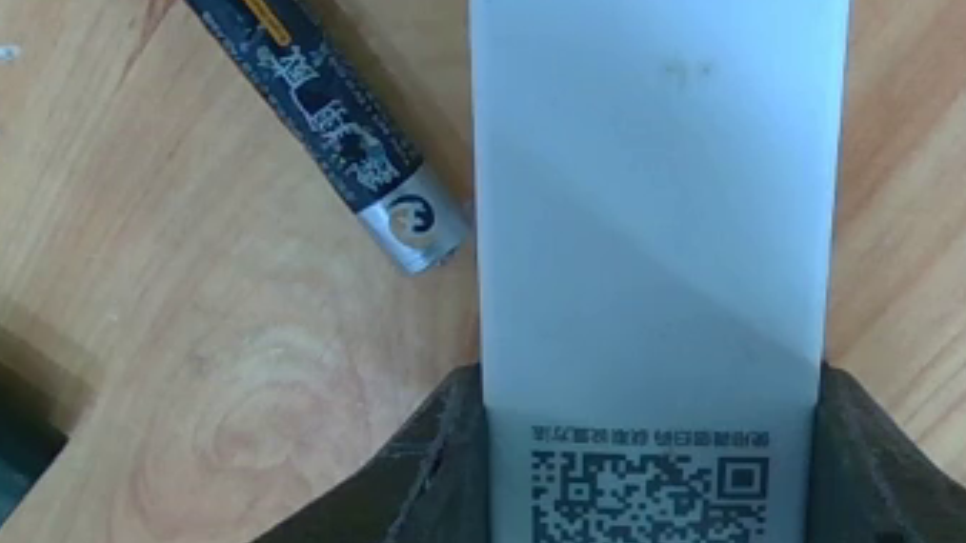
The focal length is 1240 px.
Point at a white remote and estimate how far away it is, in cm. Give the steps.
Location: (653, 175)
Edges: (475, 117), (841, 117)
Span in pixels = 841 − 475 = 366 px
Physical span ≈ 3.4 cm
Depth = focal length × physical span / span in pixels = 1240 × 3.4 / 366 = 11.5 cm
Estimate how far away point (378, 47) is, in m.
0.135
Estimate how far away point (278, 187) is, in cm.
14.1
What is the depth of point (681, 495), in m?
0.130
